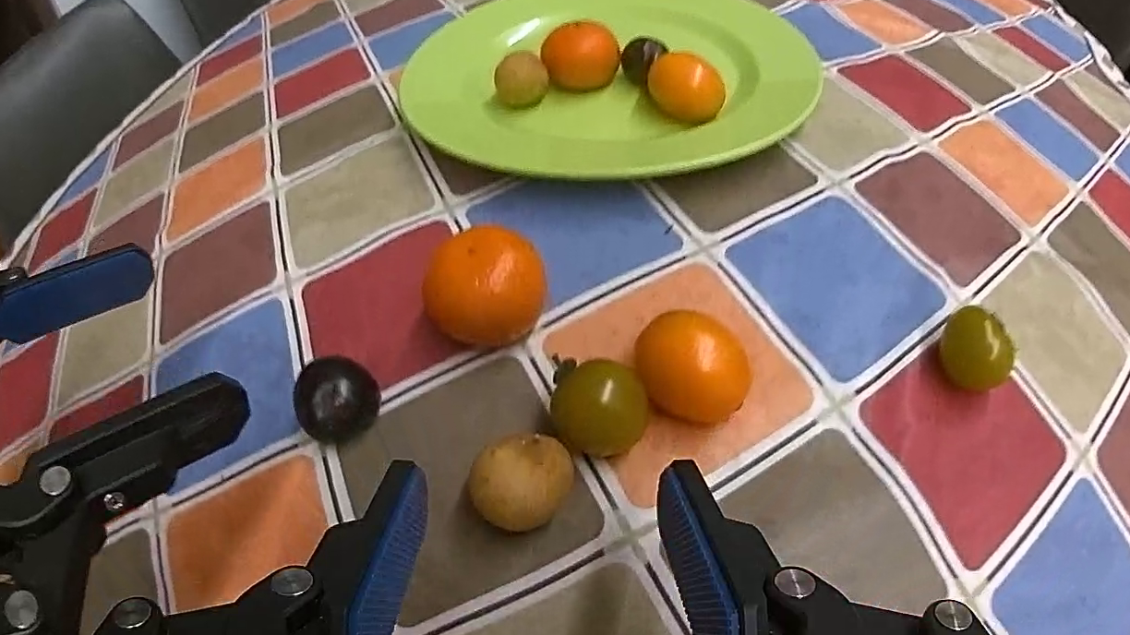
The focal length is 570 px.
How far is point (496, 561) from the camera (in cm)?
14.7
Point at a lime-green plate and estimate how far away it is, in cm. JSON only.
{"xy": [613, 131], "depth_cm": 24.9}
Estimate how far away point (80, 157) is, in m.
0.587
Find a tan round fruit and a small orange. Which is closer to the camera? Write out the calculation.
Tan round fruit: pixel (521, 481), depth ≈ 13.9 cm
Small orange: pixel (485, 285), depth ≈ 16.9 cm
Depths: 13.9 < 16.9
Answer: tan round fruit
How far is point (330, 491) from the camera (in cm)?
16.5
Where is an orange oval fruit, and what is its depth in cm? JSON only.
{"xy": [684, 85], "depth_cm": 23.0}
